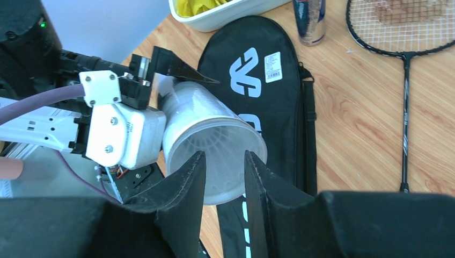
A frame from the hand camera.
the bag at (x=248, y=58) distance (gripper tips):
15 inches
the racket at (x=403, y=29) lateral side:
right
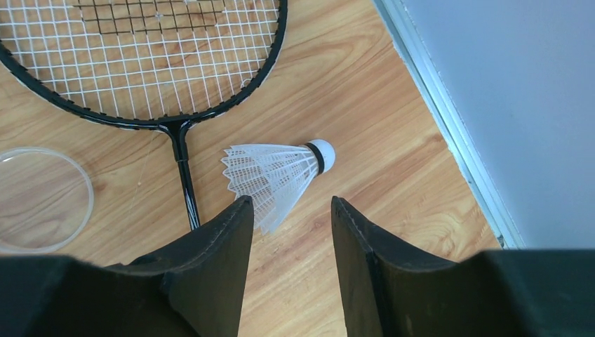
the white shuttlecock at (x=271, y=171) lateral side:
left
